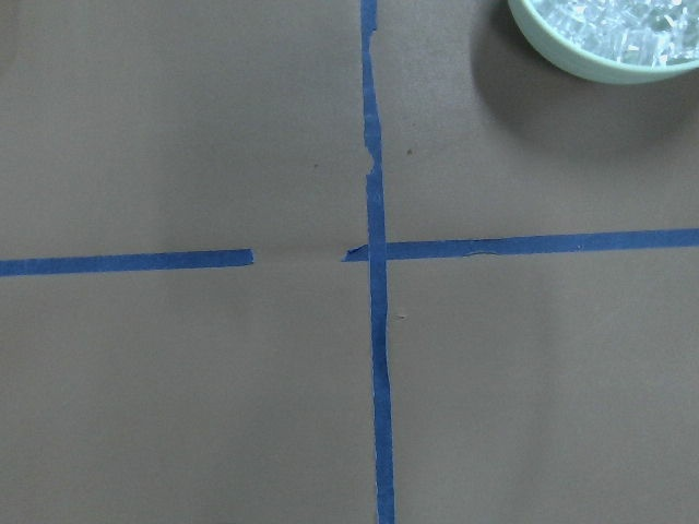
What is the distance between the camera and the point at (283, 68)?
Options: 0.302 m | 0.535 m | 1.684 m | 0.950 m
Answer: 0.302 m
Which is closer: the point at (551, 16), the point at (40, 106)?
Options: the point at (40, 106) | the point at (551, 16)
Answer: the point at (551, 16)
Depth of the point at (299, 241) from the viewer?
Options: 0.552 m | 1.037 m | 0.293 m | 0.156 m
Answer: 0.293 m
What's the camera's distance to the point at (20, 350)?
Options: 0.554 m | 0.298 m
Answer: 0.298 m
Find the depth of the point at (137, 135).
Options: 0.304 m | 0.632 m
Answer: 0.304 m
